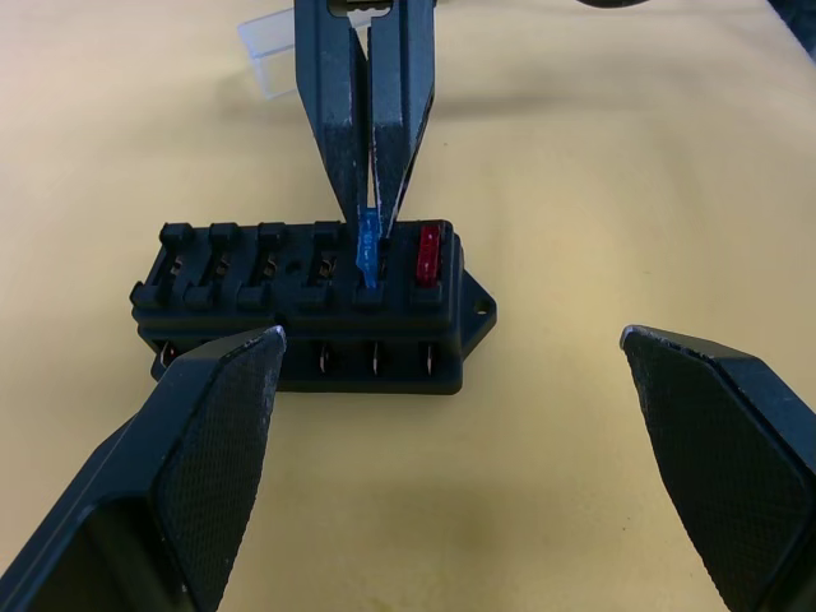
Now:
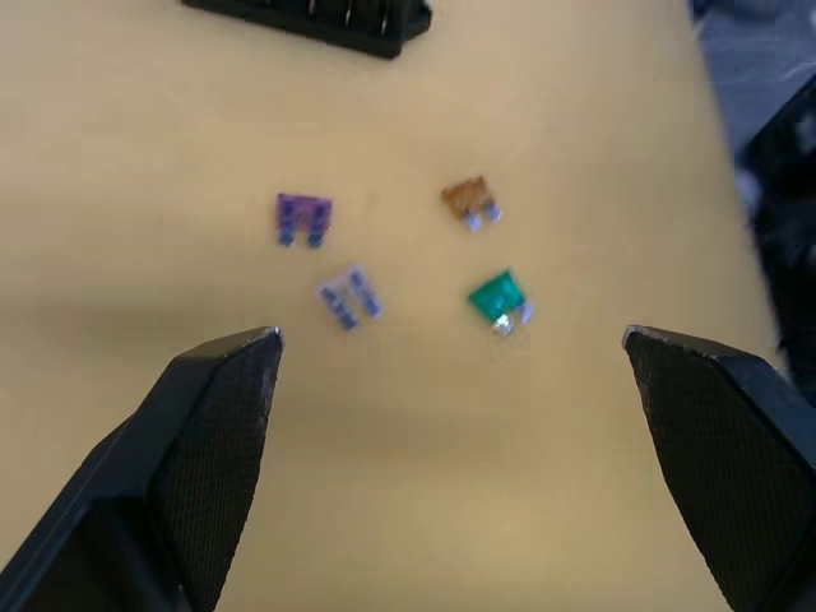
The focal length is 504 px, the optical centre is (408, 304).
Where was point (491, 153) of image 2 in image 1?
[670, 568]
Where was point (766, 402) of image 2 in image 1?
on the gripper
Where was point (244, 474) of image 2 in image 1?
on the gripper
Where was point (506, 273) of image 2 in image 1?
out of view
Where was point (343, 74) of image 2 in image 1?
[396, 439]
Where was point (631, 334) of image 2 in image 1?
on the gripper
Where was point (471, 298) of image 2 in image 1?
out of view
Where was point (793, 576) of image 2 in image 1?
on the gripper
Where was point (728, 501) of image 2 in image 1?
on the gripper
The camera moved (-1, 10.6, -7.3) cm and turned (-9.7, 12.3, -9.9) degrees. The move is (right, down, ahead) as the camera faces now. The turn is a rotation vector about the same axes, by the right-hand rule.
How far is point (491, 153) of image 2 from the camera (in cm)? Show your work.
In image 1: (670, 568)
Lens distortion: small
Corrected for the turn = (670, 568) rotated by (9.7, -12.3, 9.9) degrees = (497, 479)
Parallax in y = 479 - 153 = 326 px
Pixels from centre = 479 - 304 = 175 px
Depth = (focal length · move down - pixels from centre · move ahead) / parallax = (504 · 10.6 - 175 · (-7.3)) / 326 = (5342.4 - (-1277.5)) / 326 = 6619.9 / 326 = 20.3 cm
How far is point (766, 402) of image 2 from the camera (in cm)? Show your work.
In image 1: it moves with the camera, so can't triangulate
Depth ≈ 6.5 cm
